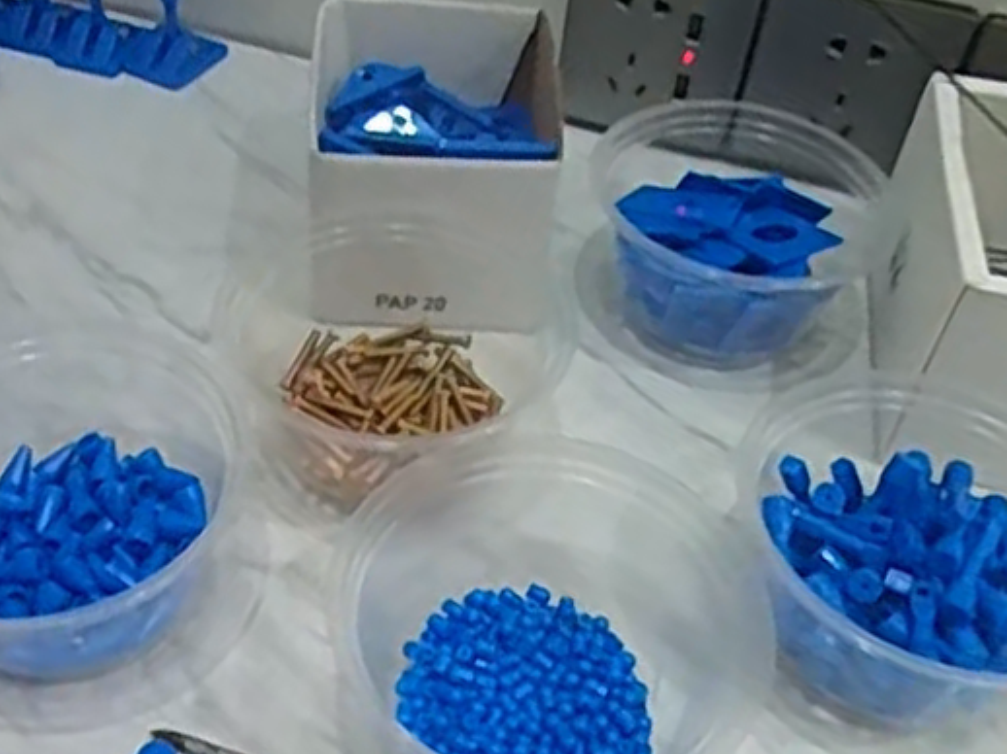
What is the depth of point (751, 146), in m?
0.447
